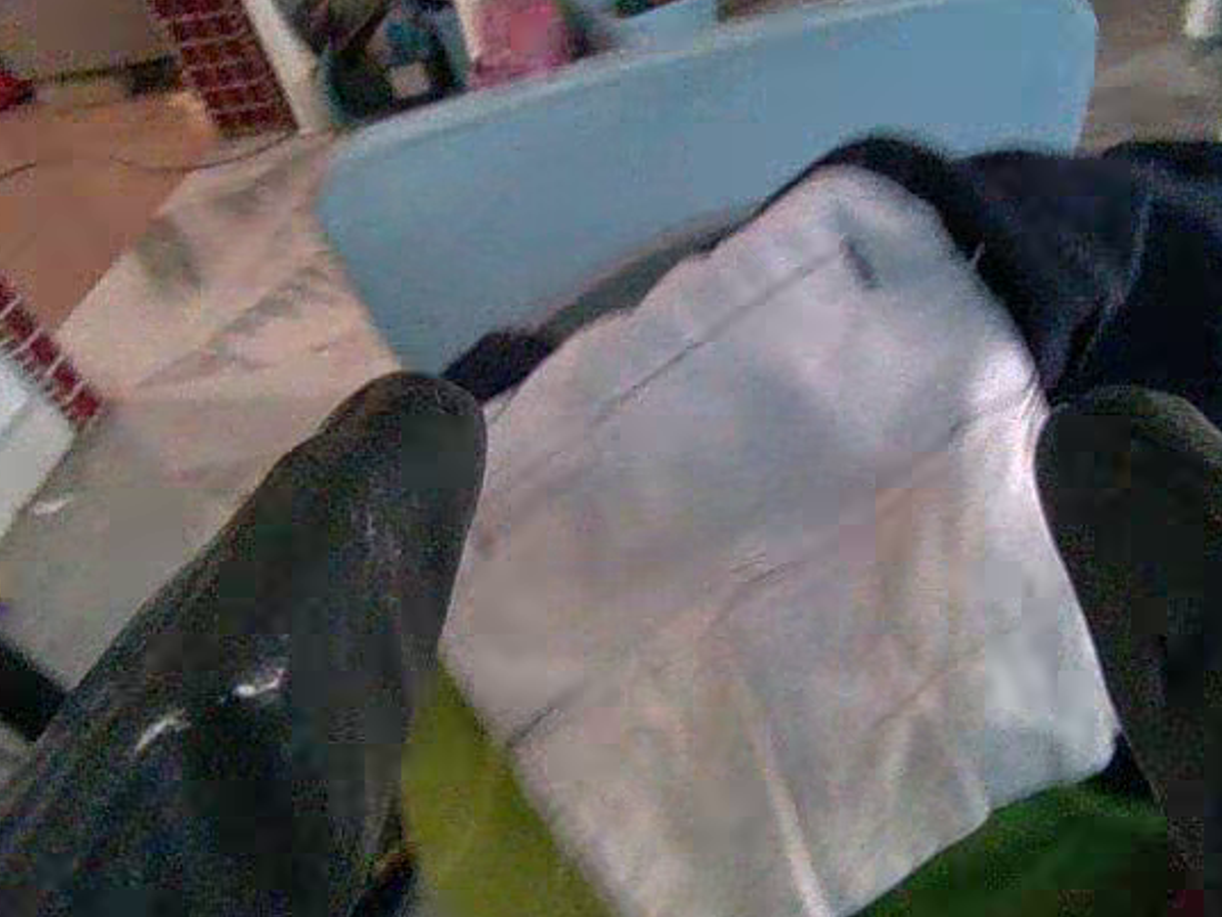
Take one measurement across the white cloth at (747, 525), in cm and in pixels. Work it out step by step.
Actual span ≈ 12.3 cm
Endpoints: (615, 316), (948, 842)
Span in pixels = sqrt((948 - 615)^2 + (842 - 316)^2) = 623 px
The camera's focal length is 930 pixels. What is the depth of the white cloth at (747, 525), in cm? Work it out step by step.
Distance from the camera = focal length * actual span / span in pixels = 930 * 12.3 / 623 = 18.4 cm
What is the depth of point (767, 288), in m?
0.196
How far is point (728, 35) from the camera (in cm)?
40.9
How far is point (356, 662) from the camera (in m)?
0.069
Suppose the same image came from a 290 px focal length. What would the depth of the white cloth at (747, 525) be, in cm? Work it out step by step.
Distance from the camera = focal length * actual span / span in pixels = 290 * 12.3 / 623 = 5.7 cm
